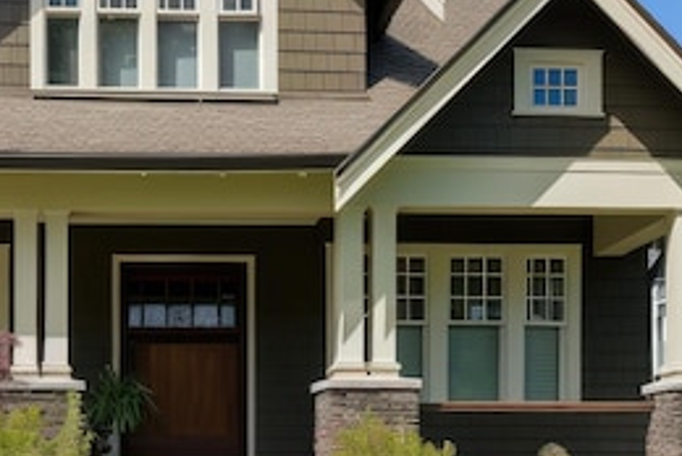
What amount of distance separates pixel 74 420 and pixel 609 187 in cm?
600

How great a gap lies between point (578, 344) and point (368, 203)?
404 cm

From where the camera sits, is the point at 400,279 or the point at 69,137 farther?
the point at 400,279

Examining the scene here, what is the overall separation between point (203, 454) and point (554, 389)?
4220 mm

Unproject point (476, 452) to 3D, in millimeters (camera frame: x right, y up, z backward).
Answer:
(1537, -2568, -16702)

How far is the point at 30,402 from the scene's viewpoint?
554 inches

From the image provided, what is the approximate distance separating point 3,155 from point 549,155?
18.1ft

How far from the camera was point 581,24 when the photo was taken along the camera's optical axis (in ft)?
48.5

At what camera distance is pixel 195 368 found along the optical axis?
1665 centimetres

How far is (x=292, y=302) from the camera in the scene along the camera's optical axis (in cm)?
1670

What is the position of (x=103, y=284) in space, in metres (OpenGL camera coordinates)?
(-2.74, -0.65, -16.35)

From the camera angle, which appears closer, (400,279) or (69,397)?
(69,397)

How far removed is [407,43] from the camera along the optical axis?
17.9 m

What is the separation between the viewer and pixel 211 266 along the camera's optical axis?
16743 millimetres

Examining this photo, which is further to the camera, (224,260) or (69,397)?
(224,260)

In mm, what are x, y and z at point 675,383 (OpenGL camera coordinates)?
(3383, -1575, -14911)

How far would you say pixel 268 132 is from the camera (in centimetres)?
1493

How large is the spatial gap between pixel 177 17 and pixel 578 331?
6019 mm

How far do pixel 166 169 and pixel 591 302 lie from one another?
5.95 metres

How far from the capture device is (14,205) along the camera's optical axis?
14336mm

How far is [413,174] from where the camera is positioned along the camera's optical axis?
1455cm
